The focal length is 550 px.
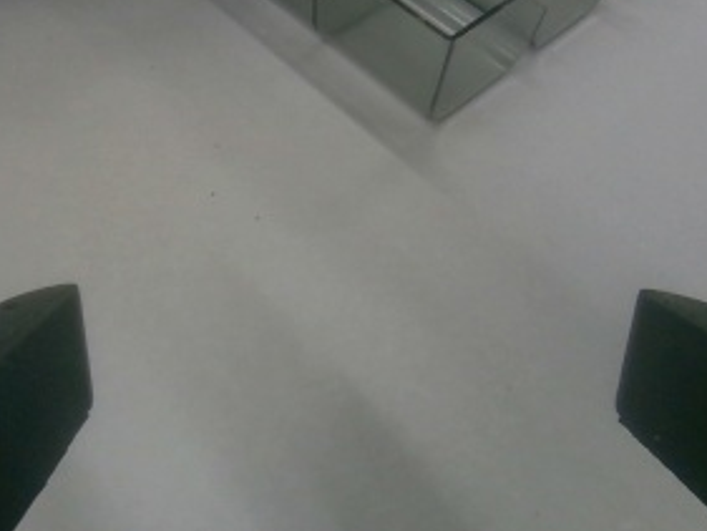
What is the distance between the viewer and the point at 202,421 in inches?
5.99

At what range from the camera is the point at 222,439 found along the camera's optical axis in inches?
5.92

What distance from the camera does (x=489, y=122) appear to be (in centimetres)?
21.5

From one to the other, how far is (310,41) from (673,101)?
5.80 inches

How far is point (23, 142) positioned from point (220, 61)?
0.266 feet

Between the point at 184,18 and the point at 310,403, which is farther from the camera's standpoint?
the point at 184,18

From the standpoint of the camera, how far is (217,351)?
162 mm

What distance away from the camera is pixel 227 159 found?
7.66 inches

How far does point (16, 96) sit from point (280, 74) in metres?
0.10

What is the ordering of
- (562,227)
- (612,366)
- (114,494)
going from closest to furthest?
1. (114,494)
2. (612,366)
3. (562,227)

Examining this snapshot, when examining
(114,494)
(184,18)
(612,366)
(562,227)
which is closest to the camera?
(114,494)

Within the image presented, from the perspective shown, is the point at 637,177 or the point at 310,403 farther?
the point at 637,177

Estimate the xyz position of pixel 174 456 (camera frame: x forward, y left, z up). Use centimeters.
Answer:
(14.7, 4.9, -5.3)

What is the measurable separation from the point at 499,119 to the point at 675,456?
0.512ft

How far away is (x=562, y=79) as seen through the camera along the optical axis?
22.9cm

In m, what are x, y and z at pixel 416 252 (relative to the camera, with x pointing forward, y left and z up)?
(0.185, -0.020, 0.004)

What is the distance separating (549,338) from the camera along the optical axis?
176 millimetres

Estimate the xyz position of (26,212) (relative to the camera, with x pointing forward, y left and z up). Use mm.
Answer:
(177, 112, 18)

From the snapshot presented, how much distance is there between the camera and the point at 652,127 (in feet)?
0.73

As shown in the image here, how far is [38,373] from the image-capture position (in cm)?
7.2

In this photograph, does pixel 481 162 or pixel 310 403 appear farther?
pixel 481 162

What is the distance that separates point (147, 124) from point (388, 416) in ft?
0.45

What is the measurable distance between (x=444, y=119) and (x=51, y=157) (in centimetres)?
14.6
